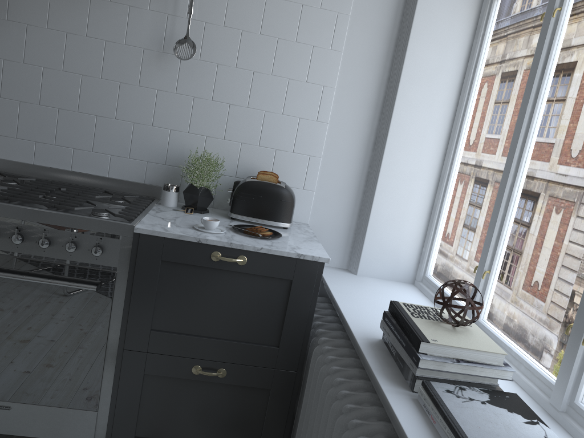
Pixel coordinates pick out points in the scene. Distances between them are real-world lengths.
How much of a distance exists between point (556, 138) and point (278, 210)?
112 cm

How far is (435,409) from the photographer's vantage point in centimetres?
126

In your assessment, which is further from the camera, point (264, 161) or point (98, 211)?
point (264, 161)

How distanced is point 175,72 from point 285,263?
1.06 m

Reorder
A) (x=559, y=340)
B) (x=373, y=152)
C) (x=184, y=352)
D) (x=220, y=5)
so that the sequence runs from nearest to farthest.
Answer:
1. (x=559, y=340)
2. (x=184, y=352)
3. (x=220, y=5)
4. (x=373, y=152)

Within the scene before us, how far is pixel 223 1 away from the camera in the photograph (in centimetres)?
227

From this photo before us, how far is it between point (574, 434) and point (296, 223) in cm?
146

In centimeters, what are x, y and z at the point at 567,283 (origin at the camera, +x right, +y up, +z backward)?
(82, -19, -150)

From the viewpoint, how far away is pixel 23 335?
1854mm

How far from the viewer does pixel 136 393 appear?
1938 millimetres

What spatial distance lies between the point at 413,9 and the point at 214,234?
1361 mm

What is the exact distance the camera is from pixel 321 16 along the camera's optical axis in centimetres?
232

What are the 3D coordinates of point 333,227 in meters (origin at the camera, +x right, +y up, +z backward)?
(0.21, -0.04, -2.53)

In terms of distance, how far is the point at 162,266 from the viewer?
1861mm

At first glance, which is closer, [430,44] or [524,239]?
[524,239]

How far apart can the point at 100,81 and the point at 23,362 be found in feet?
4.04

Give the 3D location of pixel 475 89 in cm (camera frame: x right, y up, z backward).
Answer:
(84, 59, -231)

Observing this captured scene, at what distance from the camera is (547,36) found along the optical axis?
1.76 m

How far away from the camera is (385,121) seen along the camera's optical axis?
2.40 meters

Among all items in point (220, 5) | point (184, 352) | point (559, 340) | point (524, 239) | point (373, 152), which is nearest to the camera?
point (559, 340)

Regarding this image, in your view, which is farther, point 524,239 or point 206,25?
point 206,25

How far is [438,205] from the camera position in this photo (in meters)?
2.42

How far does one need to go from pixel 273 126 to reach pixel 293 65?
30cm
